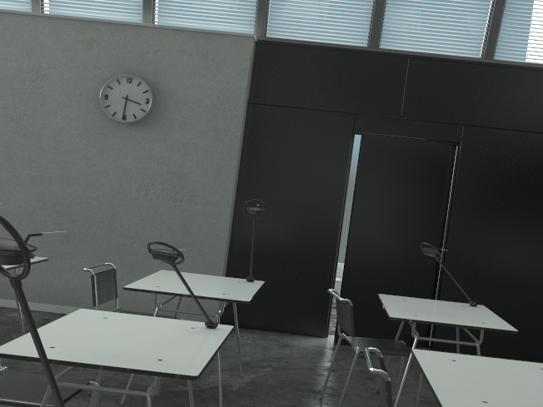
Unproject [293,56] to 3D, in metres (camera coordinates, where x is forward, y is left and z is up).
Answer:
(6.44, -0.19, 1.28)

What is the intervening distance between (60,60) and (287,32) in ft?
6.44

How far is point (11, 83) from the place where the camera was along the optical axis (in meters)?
6.41

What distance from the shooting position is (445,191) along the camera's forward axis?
641cm

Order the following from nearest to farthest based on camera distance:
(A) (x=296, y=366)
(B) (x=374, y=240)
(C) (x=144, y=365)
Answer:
(C) (x=144, y=365), (A) (x=296, y=366), (B) (x=374, y=240)

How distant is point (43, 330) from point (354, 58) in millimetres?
4266

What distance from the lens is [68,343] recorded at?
268 centimetres

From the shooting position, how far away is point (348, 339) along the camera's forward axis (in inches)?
173

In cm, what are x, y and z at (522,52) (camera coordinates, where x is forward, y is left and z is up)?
(630, -216, 130)

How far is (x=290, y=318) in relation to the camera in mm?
6501

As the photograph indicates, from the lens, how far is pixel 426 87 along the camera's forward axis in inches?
250

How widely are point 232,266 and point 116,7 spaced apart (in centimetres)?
250

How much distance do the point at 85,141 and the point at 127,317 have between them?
11.2 ft

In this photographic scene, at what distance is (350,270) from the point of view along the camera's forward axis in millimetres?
6216

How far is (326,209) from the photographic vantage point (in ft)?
21.1

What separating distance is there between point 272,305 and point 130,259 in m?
1.30

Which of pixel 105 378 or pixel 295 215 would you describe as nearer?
pixel 105 378

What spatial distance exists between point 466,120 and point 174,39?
8.51ft

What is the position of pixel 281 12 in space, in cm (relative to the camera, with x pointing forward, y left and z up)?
(641, -8, 166)

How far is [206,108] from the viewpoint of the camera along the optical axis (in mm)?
6288

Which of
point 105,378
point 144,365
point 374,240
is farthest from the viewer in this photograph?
point 374,240

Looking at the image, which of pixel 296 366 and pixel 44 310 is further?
pixel 44 310

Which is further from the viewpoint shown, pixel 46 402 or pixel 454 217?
pixel 454 217
